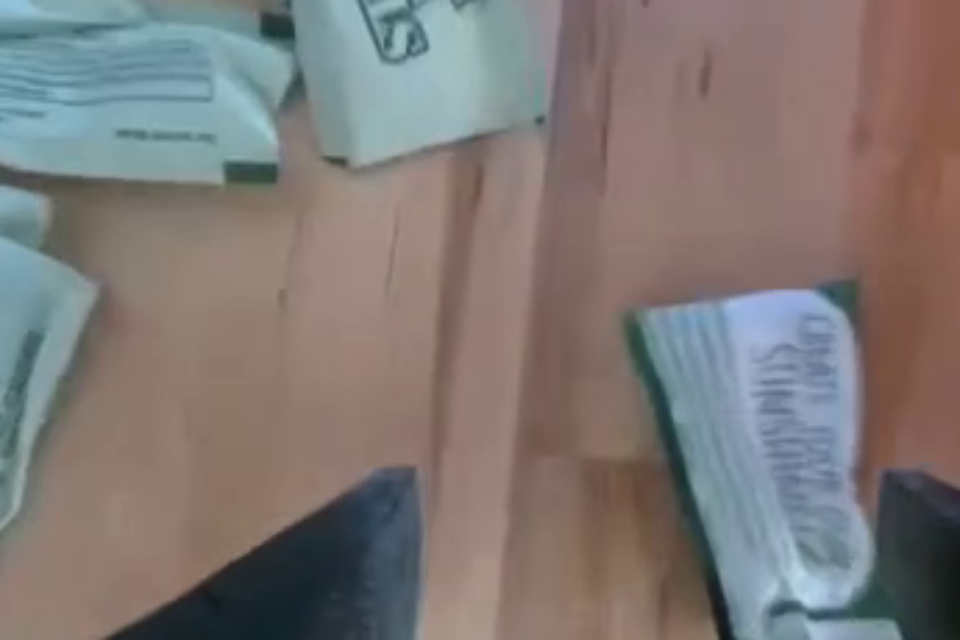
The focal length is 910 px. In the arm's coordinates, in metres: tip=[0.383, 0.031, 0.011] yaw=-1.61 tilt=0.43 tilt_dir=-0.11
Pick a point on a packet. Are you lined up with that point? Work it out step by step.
Packet: at (749, 371)
Going straight down, the gripper lands at: (647, 487)
Offset right in the picture ≈ 0.013 m
Offset up in the picture ≈ 0.017 m
Picture right, in the arm's axes = (cos(yaw), sin(yaw)) = (cos(-1.61), sin(-1.61)) = (-0.039, -0.999)
Picture up, in the arm's axes = (-sin(yaw), cos(yaw)) = (0.999, -0.039)
Move = offset right · picture right + offset up · picture up = 0.013 · (-0.039, -0.999) + 0.017 · (0.999, -0.039) = (0.016, -0.014) m
Target = tip + move = (0.383, 0.031) + (0.016, -0.014) = (0.399, 0.017) m
Length of the move = √(0.016² + (-0.014)²) = 0.021 m
Lined up (within 0.02 m)? 0.021 ≥ 0.02, so no
